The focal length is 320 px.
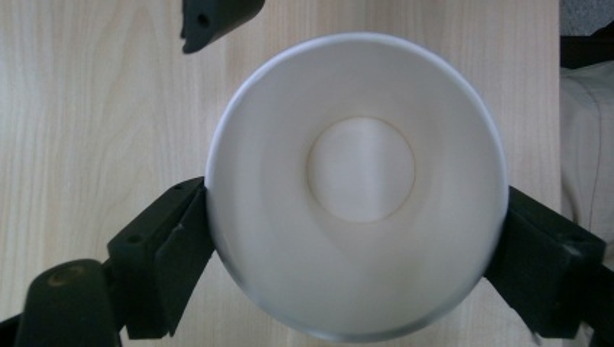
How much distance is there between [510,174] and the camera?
0.174m

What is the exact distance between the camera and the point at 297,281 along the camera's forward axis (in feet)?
0.278

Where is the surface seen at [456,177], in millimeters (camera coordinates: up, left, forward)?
(-1, -42, 88)

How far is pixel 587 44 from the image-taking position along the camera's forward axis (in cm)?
33.4

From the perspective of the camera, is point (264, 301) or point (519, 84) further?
point (519, 84)

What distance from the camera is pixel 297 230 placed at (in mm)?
97

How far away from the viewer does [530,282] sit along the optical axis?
67 mm

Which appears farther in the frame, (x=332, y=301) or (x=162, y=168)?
(x=162, y=168)

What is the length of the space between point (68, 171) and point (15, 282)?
71 mm

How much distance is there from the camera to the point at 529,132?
0.572 ft

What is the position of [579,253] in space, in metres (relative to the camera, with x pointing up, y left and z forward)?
(-0.015, -0.050, 0.057)

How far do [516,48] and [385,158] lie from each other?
0.129 meters

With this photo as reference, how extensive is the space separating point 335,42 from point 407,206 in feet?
0.189

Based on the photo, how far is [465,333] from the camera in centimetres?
17.2

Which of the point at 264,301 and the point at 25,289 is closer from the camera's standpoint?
the point at 264,301

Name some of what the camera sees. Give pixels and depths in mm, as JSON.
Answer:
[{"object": "open paper cup", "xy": [355, 180], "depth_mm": 113}]

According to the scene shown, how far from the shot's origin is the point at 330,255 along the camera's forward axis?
0.095m

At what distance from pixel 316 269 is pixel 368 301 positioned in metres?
0.016
